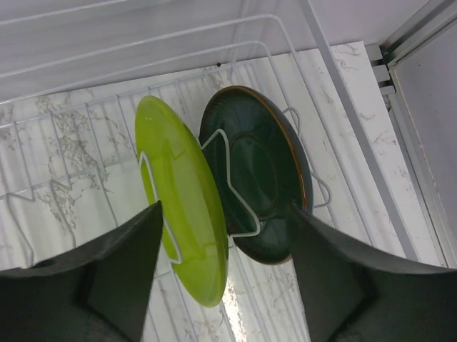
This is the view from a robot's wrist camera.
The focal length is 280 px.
Operator question: is the dish rack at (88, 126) to the gripper's left in this view?
Answer: Yep
What side-to-side motion aligns the claw with the plate at (268, 147)?
Answer: From here, 29mm to the right.
Distance from the jaw tips to the plate at (268, 147) along the approach axis?
Answer: Roughly 47mm ahead of the tips.
The dish rack — how far ahead of the fingertips along the approach axis?
Answer: It's 134mm.
